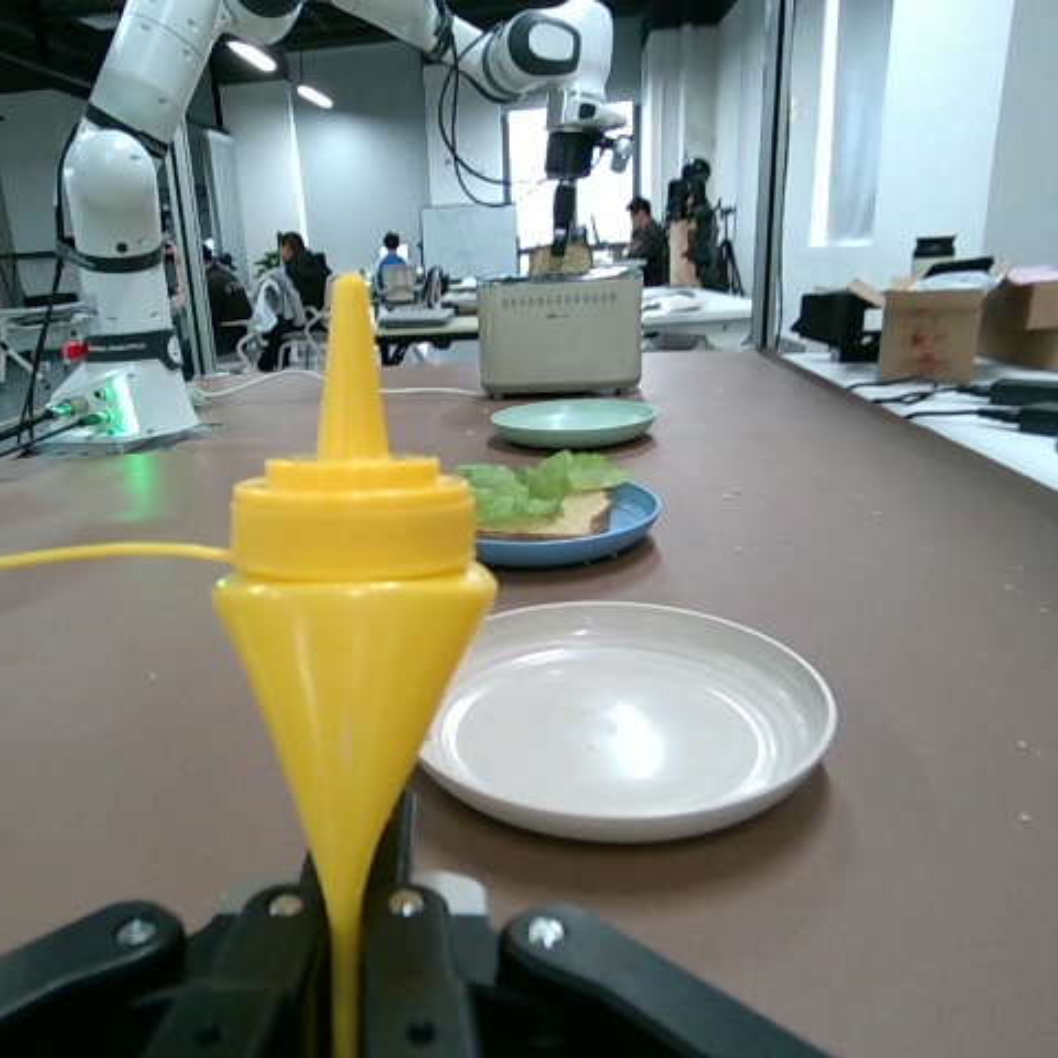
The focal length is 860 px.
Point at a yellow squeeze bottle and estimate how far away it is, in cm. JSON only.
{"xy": [358, 596], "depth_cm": 12.1}
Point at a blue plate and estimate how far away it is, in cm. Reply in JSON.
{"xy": [508, 552], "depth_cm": 60.6}
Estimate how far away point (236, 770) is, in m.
0.40
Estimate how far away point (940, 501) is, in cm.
71.3
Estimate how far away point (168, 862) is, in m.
0.34
